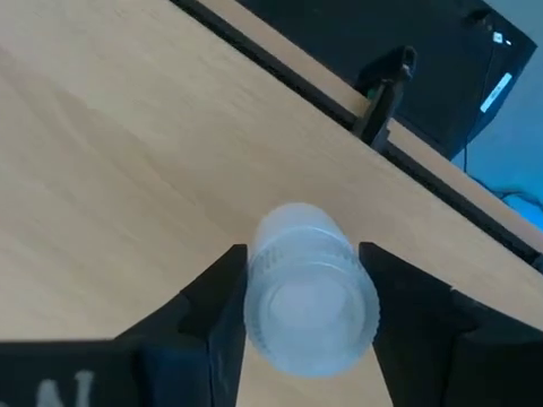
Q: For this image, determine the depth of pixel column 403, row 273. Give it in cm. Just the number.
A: 8.8
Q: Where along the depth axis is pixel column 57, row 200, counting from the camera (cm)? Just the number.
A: 14.5
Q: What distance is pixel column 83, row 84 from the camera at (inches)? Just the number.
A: 5.3
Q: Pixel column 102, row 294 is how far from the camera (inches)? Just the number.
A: 6.1
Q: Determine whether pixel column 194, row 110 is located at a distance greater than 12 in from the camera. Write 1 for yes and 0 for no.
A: 0
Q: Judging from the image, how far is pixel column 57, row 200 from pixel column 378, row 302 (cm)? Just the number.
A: 12.9
